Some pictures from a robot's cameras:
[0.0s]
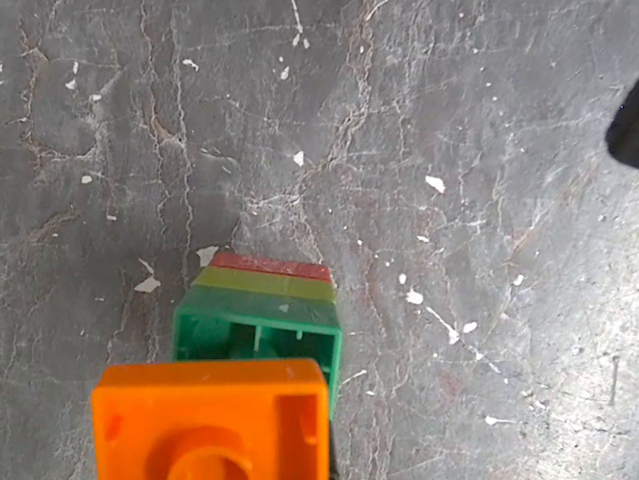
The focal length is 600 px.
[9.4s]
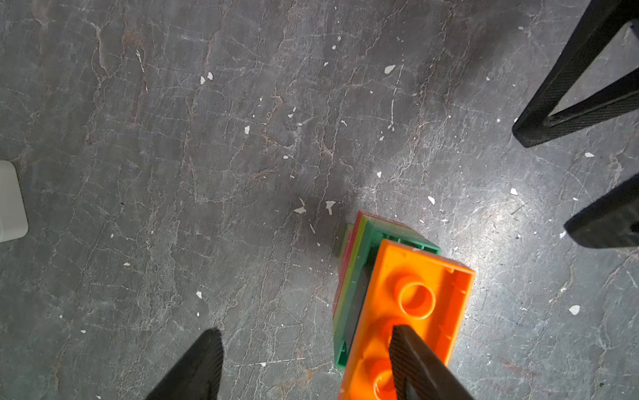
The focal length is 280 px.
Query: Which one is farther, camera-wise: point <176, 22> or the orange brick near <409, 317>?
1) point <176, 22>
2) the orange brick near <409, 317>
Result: 1
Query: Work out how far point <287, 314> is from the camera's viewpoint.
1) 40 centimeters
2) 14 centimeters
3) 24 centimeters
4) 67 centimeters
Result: 3
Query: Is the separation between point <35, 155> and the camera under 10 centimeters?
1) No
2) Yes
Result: 1
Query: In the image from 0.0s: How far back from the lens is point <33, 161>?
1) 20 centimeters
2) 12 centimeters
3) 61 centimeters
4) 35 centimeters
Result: 1
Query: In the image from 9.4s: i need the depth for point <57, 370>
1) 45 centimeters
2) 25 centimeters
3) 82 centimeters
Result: 2
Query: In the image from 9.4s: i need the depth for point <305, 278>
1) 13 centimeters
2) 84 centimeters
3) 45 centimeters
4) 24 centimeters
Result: 4
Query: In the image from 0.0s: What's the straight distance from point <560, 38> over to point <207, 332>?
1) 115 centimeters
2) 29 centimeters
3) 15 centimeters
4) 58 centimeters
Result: 3
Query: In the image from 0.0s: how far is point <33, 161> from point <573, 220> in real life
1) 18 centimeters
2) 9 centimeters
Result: 1
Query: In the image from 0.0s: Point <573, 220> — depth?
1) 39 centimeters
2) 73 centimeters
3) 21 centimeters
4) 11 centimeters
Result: 3
